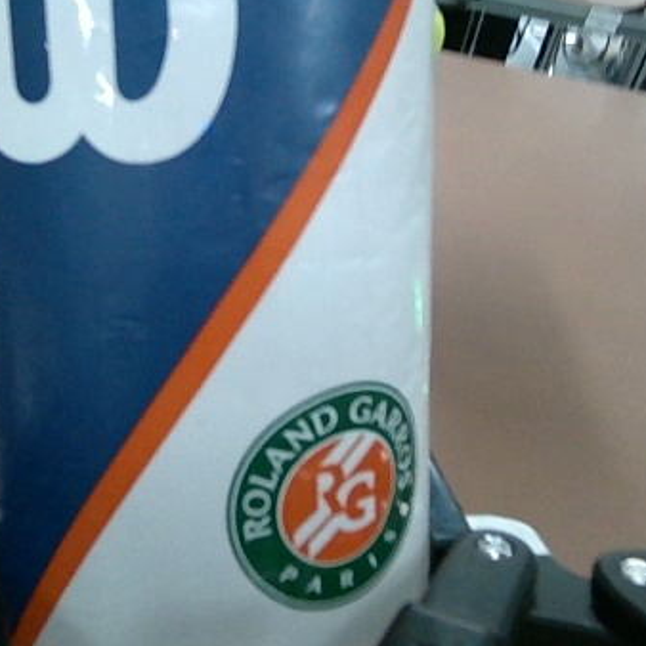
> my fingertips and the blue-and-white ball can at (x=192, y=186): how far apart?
~10 centimeters.
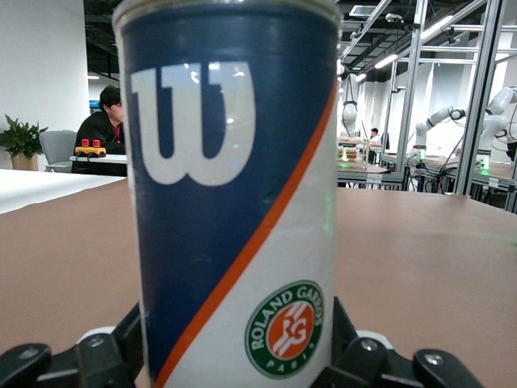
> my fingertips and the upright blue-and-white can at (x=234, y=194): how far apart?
~10 centimeters.
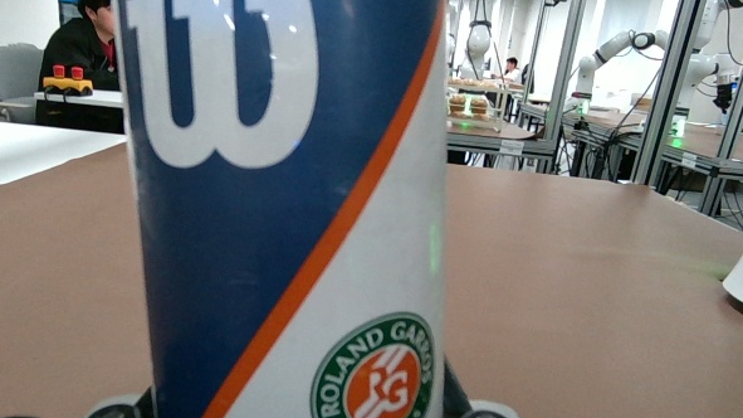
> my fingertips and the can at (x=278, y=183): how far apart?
~10 centimeters.
